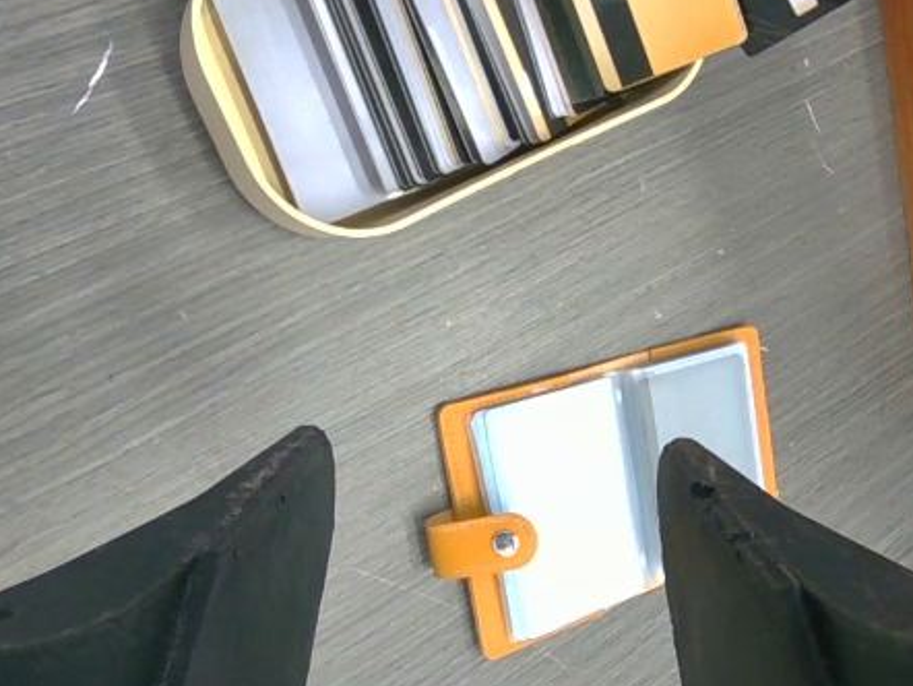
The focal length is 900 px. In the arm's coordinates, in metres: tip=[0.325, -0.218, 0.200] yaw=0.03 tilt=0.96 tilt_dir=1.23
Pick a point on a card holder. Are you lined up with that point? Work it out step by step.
Card holder: pixel (484, 542)
Where the gripper would land if it went straight down: (255, 386)
Gap right in the image ≈ 0.079 m
Gap up in the image ≈ -0.058 m
Image right, in the arm's axes = (cos(yaw), sin(yaw)) = (cos(0.03), sin(0.03)) = (1.000, 0.030)
Image up, in the arm's axes = (-sin(yaw), cos(yaw)) = (-0.030, 1.000)
Move = gap right * image right + gap up * image up = 0.079 * (1.000, 0.030) + (-0.058) * (-0.030, 1.000) = (0.081, -0.056) m
Goal = tip + move = (0.325, -0.218) + (0.081, -0.056) = (0.406, -0.274) m
Distance to move = sqrt(0.081^2 + (-0.056)^2) = 0.098 m
Lined up (within 0.02 m)? 0.098 >= 0.02, so no
